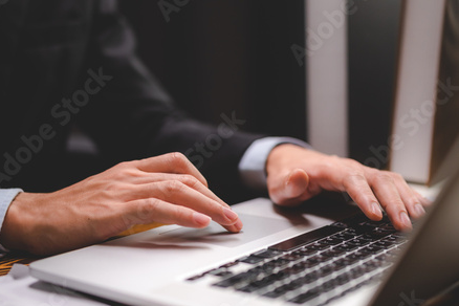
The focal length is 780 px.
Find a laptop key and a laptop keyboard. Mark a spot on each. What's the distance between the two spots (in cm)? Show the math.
Laptop key: at (267, 254), depth ≈ 53.8 cm
Laptop keyboard: at (314, 264), depth ≈ 51.5 cm
Offset across the image ≈ 2.9 cm
Depth offset = 53.8 − 51.5 = 2.3 cm
Total distance = √(offset across the image² + depth offset²) = √(2.9² + 2.3²) = 3.7 cm
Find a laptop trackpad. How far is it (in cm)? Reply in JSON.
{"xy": [224, 236], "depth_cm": 59.8}
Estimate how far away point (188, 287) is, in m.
0.50
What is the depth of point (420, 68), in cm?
76.6
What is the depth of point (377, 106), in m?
0.86
